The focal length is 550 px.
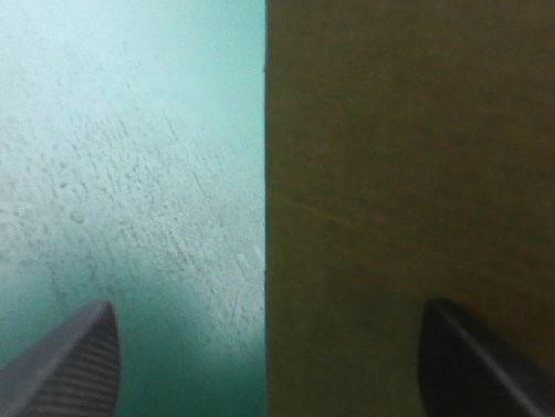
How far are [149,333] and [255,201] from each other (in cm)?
18.3

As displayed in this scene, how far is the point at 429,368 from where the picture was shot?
0.114 m

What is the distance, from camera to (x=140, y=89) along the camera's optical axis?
0.491 m

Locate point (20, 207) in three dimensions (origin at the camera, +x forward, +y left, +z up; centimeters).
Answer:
(35.9, 16.8, 0.1)

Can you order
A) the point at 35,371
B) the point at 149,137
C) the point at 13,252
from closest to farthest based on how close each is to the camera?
the point at 35,371
the point at 13,252
the point at 149,137

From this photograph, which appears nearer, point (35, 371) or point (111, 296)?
point (35, 371)

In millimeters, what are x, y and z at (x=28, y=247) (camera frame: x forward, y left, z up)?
(349, 159, -25)

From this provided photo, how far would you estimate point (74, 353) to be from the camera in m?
0.093

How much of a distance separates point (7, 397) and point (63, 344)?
0.052 ft

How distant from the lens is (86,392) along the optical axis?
0.327 ft

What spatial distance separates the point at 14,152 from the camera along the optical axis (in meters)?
0.375

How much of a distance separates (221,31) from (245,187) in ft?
0.723

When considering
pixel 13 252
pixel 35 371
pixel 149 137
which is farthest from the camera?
pixel 149 137

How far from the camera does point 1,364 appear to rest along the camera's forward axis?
0.305 metres

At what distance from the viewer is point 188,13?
0.603 m

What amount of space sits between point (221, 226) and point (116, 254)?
0.354 ft

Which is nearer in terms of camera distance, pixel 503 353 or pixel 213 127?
pixel 503 353

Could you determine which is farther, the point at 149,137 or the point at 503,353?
the point at 149,137

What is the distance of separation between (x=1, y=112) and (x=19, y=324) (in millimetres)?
155

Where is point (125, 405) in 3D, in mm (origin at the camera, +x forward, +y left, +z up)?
(341, 94, -121)

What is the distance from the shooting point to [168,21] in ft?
1.872

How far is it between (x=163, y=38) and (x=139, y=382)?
1.134ft

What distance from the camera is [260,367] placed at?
16.76 inches
